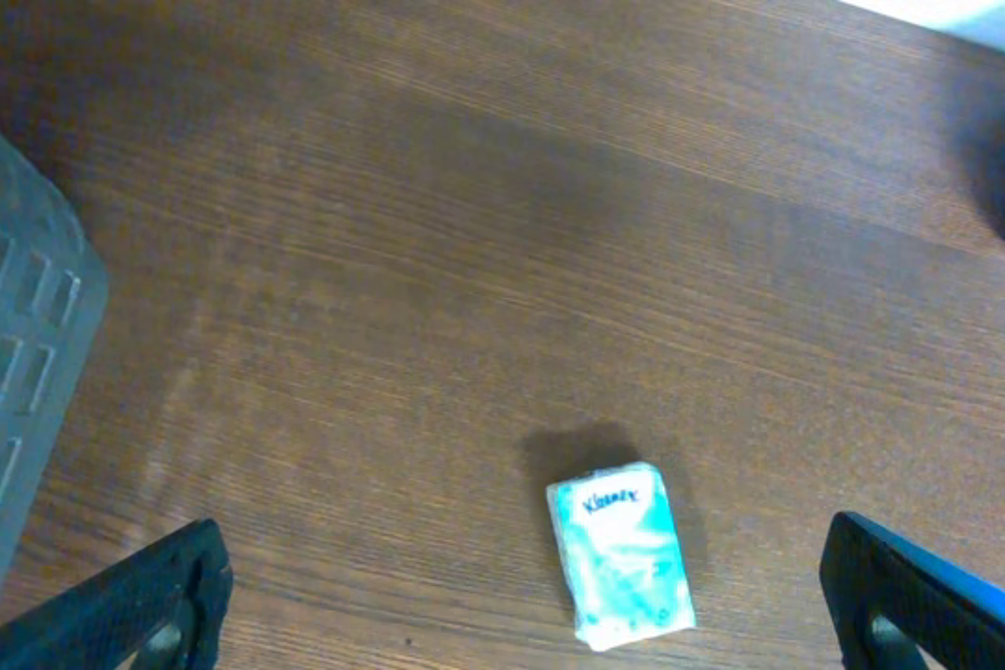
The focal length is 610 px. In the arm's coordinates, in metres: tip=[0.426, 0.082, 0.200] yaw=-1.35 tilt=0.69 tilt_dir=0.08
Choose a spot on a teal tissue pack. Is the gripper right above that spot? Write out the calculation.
Teal tissue pack: at (609, 505)
Spot straight below the gripper: (480, 497)
Offset right in the image ~ 0.059 m
Offset up in the image ~ -0.002 m
Image right, in the arm's axes = (cos(yaw), sin(yaw)) = (cos(-1.35), sin(-1.35)) = (0.219, -0.976)
Image up, in the arm's axes = (-sin(yaw), cos(yaw)) = (0.976, 0.219)
Move = offset right * image right + offset up * image up = 0.059 * (0.219, -0.976) + (-0.002) * (0.976, 0.219) = (0.011, -0.058) m
Goal = tip + move = (0.426, 0.082) + (0.011, -0.058) = (0.437, 0.024) m
Length of the move = sqrt(0.011**2 + (-0.058)**2) = 0.059 m
Lined up (within 0.02 m)? 0.059 >= 0.02, so no
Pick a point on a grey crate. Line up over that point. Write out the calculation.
Grey crate: at (17, 268)
Spot straight below the gripper: (480, 497)
Offset right in the image ~ -0.170 m
Offset up in the image ~ 0.081 m
Image right, in the arm's axes = (cos(yaw), sin(yaw)) = (cos(-1.35), sin(-1.35)) = (0.219, -0.976)
Image up, in the arm's axes = (-sin(yaw), cos(yaw)) = (0.976, 0.219)
Move = offset right * image right + offset up * image up = -0.170 * (0.219, -0.976) + 0.081 * (0.976, 0.219) = (0.042, 0.184) m
Goal = tip + move = (0.426, 0.082) + (0.042, 0.184) = (0.468, 0.266) m
Length of the move = sqrt(0.042**2 + 0.184**2) = 0.189 m
Lined up before the move (within 0.02 m)? 0.189 >= 0.02, so no
